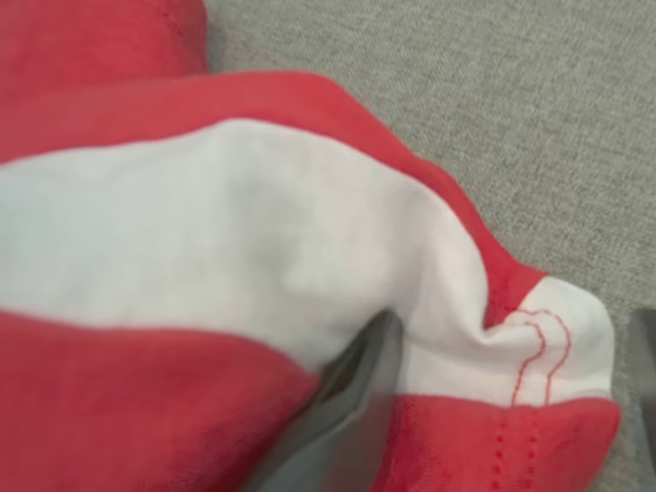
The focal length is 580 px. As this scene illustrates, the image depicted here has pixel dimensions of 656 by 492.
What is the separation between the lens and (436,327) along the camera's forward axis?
0.099 metres

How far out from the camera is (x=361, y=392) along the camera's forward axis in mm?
83

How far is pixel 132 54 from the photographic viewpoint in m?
0.140

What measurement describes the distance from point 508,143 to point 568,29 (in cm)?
3.8

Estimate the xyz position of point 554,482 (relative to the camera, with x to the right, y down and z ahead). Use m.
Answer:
(0.036, 0.039, 0.087)

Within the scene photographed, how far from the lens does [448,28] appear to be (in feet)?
0.478

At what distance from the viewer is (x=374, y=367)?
88 millimetres

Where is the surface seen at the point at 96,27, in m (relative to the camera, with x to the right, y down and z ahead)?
(-0.048, -0.047, 0.144)

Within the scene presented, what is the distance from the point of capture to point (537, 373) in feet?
0.316

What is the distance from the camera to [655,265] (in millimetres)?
102

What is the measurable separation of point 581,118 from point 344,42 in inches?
2.49

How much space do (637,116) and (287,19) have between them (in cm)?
9.4

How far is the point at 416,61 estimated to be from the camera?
143 millimetres

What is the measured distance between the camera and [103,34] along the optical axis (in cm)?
14.3

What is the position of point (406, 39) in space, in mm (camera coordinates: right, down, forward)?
(20, -52, 148)
